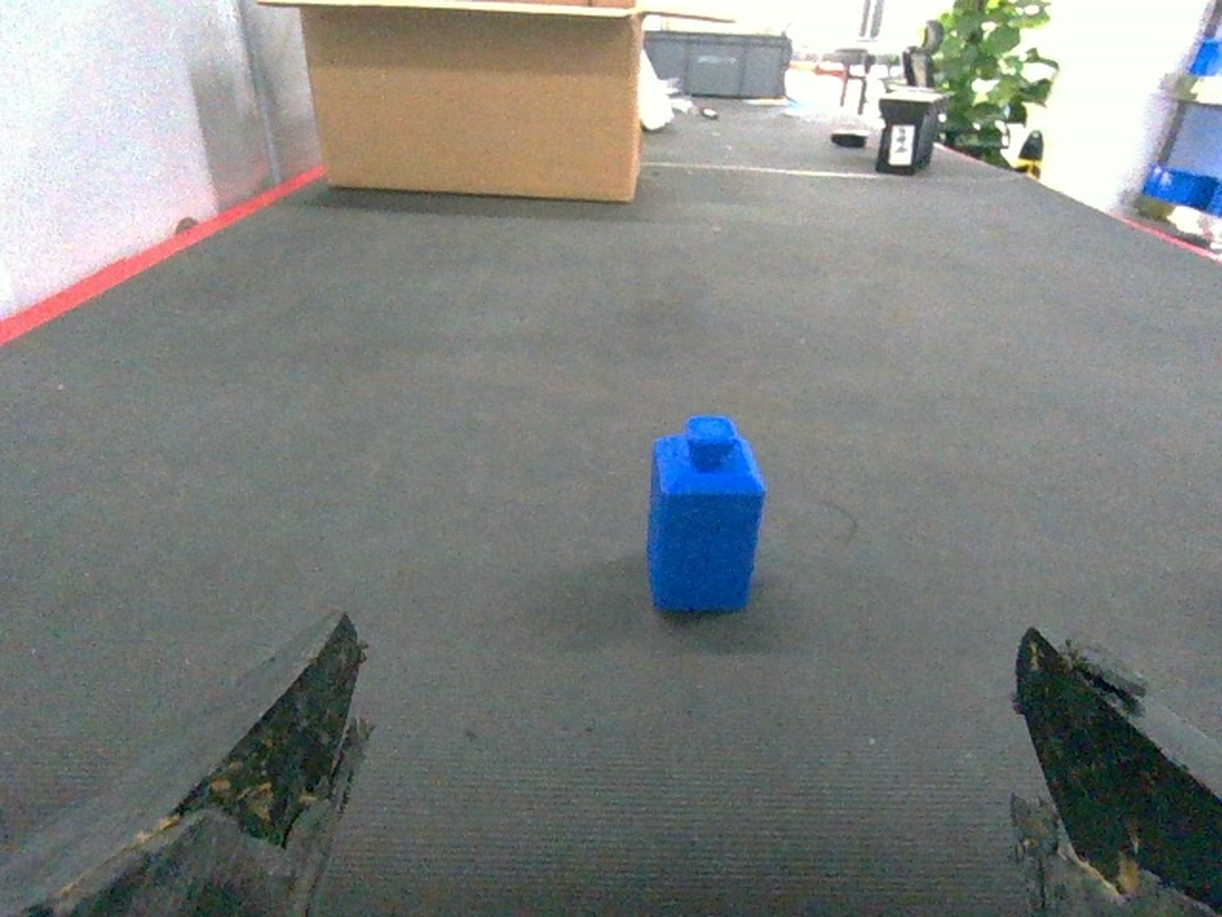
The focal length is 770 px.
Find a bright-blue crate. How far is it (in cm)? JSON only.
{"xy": [707, 501], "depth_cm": 33.3}
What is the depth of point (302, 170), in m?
1.280
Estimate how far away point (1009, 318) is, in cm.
76.8
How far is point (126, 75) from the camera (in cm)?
82.0
